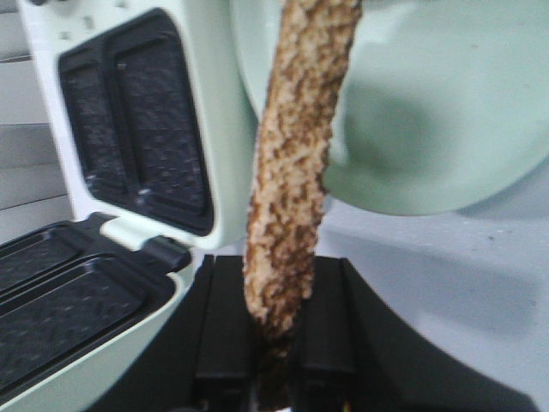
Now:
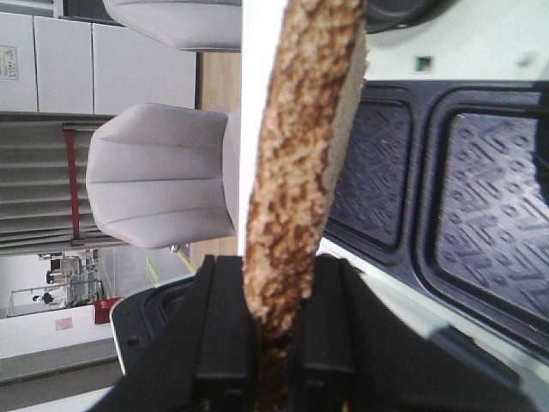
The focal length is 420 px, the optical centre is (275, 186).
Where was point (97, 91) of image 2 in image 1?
out of view
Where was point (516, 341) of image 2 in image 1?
[187, 230]
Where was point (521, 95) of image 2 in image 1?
[137, 32]
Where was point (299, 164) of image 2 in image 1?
moved
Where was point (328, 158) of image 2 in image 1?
moved
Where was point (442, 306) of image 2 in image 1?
[155, 224]
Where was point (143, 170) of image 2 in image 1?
[5, 197]
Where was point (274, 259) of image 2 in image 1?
moved
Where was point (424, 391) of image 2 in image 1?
on the gripper
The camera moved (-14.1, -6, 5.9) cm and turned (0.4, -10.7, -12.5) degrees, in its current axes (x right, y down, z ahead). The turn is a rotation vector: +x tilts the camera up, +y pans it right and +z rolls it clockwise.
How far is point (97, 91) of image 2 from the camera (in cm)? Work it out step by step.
In image 1: out of view, so can't triangulate
Depth ≈ 281.7 cm
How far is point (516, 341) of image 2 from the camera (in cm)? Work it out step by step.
In image 1: (187, 230)
Lens distortion: small
Without the rotation = (187, 230) rotated by (-0.4, 10.7, 12.5) degrees = (259, 221)
Parallax in x = 259 − 516 = -257 px
Pixels from centre = 259 − 275 = -16 px
Depth = (focal length × move right − pixels from centre × move ahead) ÷ parallax = (420 × (-14.1) − (-16) × 5.9) ÷ (-257) = (-5922 − (-94.4)) ÷ (-257) = -5827.6 ÷ (-257) = 22.7 cm
